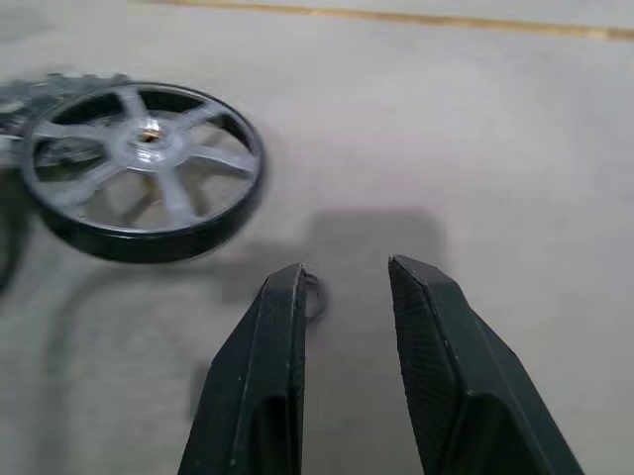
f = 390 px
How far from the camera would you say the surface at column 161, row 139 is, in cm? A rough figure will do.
15 cm
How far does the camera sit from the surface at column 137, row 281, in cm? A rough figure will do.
13 cm
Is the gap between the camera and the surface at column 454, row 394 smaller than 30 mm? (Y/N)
N
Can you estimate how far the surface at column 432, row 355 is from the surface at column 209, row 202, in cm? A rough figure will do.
10 cm
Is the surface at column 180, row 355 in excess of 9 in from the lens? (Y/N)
N
